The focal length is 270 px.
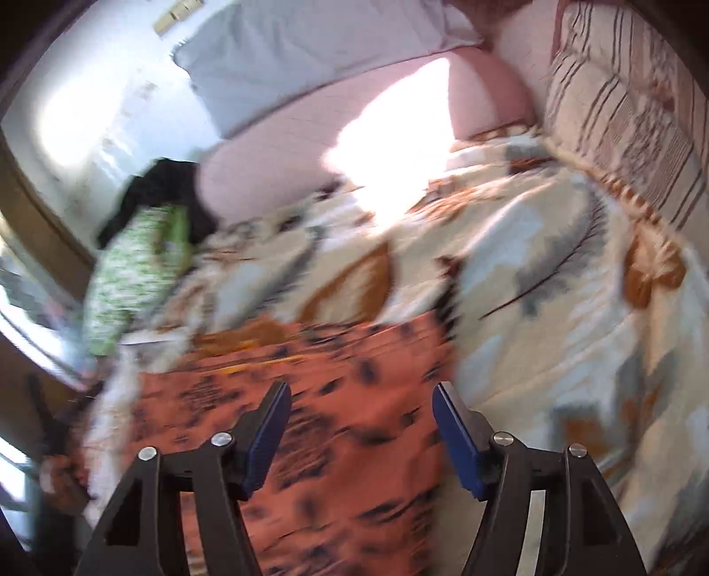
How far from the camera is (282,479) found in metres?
0.18

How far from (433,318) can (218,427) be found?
24.3 centimetres

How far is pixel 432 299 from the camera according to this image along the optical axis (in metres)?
0.25

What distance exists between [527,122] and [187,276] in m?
0.80

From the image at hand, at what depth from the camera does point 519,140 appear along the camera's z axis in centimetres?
33.5

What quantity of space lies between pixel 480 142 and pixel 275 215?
40.8 centimetres

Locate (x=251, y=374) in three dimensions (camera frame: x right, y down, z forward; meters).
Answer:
(-0.118, 0.068, 0.274)

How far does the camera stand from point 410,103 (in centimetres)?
36.3

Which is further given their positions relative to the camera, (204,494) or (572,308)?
(572,308)

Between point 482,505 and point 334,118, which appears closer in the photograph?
point 482,505

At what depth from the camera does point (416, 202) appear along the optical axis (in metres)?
0.36

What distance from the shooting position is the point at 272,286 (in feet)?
1.26

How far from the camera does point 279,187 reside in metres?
0.47

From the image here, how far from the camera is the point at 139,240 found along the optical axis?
45.4 cm

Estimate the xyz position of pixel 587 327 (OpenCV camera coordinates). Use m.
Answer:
(0.197, 0.013, 0.174)

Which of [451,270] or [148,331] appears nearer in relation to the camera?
[451,270]

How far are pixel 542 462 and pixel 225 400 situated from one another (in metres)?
0.29
